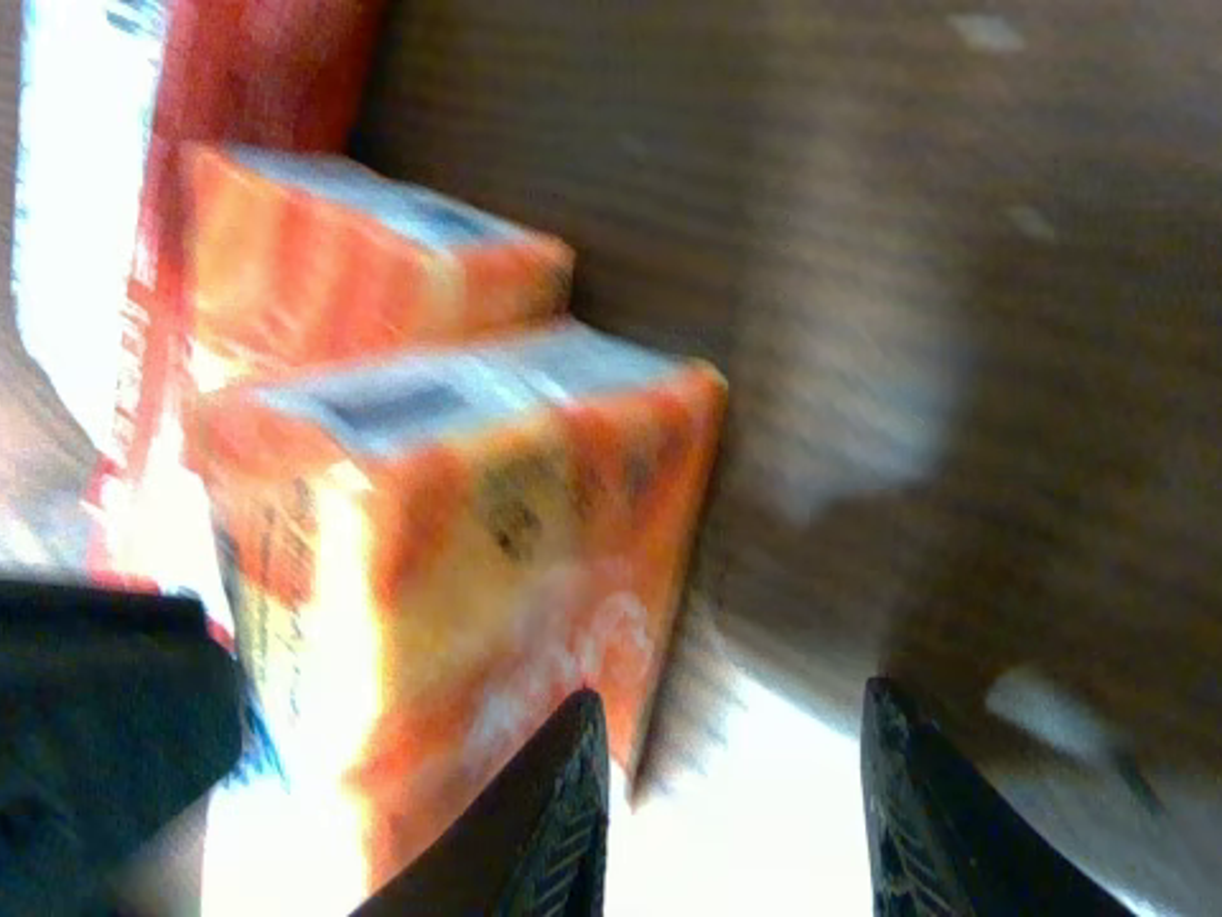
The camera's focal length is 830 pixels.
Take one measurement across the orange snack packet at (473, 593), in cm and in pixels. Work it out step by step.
True size ≈ 5.0 cm
Edges: (239, 652), (689, 540)
Apparent size = √((689 − 239)² + (652 − 540)²) = 464 px
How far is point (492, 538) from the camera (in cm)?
7.1
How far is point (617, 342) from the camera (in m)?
0.106
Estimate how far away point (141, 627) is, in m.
0.079
